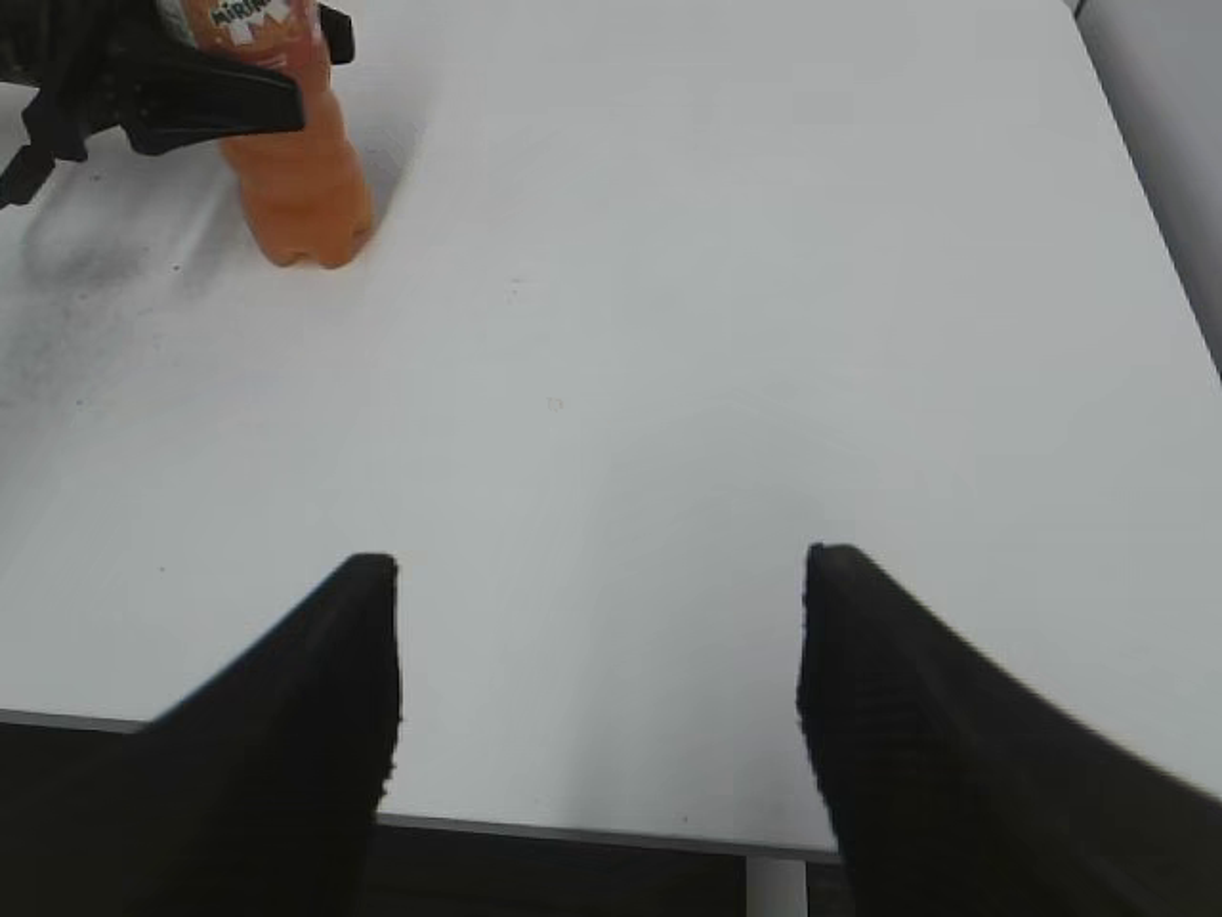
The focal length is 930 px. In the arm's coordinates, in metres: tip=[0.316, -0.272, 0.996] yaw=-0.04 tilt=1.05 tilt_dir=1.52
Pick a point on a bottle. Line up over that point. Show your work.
Bottle: pixel (289, 161)
Where the gripper would land: (583, 912)
Offset right in the image ≈ -0.139 m
Offset up in the image ≈ 0.310 m
Image right, in the arm's axes = (cos(yaw), sin(yaw)) = (cos(-0.04), sin(-0.04)) = (0.999, -0.040)
Image up, in the arm's axes = (-sin(yaw), cos(yaw)) = (0.040, 0.999)
Move = offset right × image right + offset up × image up = -0.139 × (0.999, -0.040) + 0.310 × (0.040, 0.999) = (-0.126, 0.315) m
New position = tip + move = (0.316, -0.272) + (-0.126, 0.315) = (0.190, 0.043) m
Length of the move = √((-0.126)² + 0.315²) = 0.339 m
Lined up to begin with (within 0.02 m)? 0.339 ≥ 0.02, so no
